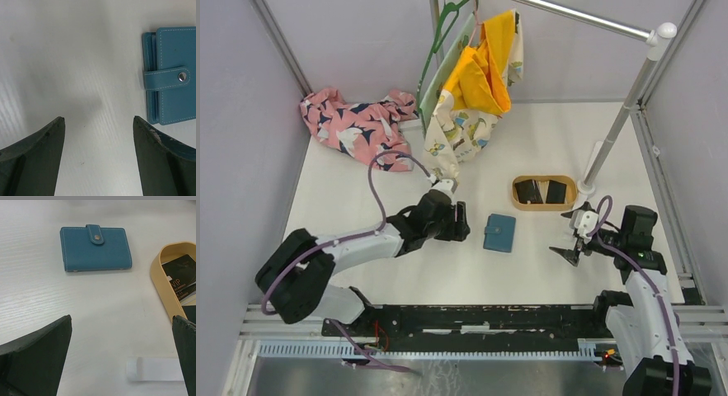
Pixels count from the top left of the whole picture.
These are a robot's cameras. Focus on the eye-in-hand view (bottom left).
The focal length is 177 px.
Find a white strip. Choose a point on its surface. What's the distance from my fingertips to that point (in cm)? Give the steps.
Where the fingertips would meet: pixel (121, 318), depth ≈ 15.0 cm
White strip: pixel (153, 369), depth ≈ 23.2 cm
Forward = object depth − fingertip depth = 23.2 − 15.0 = 8.2 cm
Right of the fingertips ≈ 4.1 cm
Down from the fingertips ≈ 7.7 cm
Distance = √(forward² + right² + down²) = √(8.2² + 4.1² + 7.7²) = 12.0 cm
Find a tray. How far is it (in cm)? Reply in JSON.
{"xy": [154, 269], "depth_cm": 28.3}
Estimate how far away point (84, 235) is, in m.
0.273
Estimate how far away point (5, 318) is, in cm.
22.0
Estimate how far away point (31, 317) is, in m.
0.229
